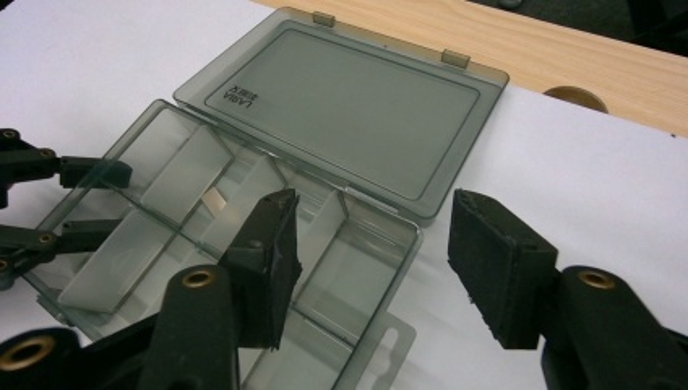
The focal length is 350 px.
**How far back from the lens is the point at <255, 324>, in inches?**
2.8 inches, roughly.

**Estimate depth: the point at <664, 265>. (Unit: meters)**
Depth: 0.189 meters.

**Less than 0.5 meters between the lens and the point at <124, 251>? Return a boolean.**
true

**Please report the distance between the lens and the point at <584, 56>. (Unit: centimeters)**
About 27.9 centimeters from the camera.

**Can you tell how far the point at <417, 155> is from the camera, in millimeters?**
It's 231 millimeters away.

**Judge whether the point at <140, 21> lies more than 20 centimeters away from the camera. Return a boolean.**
true

